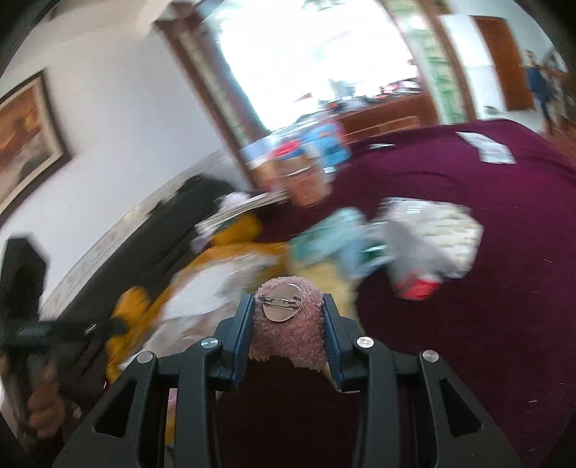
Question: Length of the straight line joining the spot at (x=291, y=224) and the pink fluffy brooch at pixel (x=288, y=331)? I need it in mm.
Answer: 329 mm

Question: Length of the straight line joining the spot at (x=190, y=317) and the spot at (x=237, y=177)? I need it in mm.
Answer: 1801 mm

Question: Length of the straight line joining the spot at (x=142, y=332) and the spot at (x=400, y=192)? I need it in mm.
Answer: 479 mm

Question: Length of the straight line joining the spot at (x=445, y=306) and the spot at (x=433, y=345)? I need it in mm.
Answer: 39 mm

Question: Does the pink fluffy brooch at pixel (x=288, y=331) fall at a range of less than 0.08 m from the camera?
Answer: no

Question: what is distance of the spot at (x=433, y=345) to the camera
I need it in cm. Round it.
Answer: 13 cm

